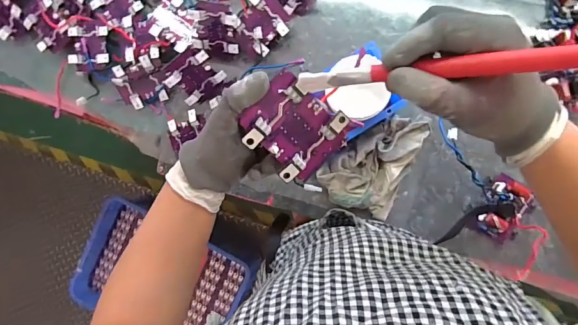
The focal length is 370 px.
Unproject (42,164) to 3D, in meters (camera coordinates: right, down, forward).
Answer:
(-1.081, 0.007, 1.602)

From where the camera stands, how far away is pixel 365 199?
607 mm

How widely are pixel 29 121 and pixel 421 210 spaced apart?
1689 millimetres

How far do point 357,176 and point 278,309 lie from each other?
1.184ft

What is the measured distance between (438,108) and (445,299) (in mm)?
136

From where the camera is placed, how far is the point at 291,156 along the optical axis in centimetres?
34.9

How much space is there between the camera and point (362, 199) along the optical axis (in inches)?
23.89

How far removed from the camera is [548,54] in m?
0.218

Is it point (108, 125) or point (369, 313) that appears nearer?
point (369, 313)

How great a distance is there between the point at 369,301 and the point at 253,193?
1.381 feet

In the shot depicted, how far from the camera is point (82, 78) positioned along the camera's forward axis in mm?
727

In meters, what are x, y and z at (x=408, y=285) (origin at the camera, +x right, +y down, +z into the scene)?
(0.092, 0.094, 0.281)

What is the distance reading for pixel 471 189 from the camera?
60.8 cm

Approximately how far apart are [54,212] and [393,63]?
1.736 meters

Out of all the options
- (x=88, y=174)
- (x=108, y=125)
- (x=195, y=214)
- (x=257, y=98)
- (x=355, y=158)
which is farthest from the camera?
(x=88, y=174)

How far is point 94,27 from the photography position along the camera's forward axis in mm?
709

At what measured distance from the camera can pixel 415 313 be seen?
253 millimetres

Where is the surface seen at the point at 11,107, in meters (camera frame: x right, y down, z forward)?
(-1.185, -0.234, 1.563)

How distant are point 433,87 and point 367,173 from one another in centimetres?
37.4

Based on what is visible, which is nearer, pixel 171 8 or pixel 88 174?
pixel 171 8

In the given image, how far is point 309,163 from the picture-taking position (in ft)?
1.167

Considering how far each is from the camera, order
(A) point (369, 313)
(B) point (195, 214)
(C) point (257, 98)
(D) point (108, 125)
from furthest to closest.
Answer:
1. (D) point (108, 125)
2. (B) point (195, 214)
3. (C) point (257, 98)
4. (A) point (369, 313)

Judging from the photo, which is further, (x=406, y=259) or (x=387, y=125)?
(x=387, y=125)
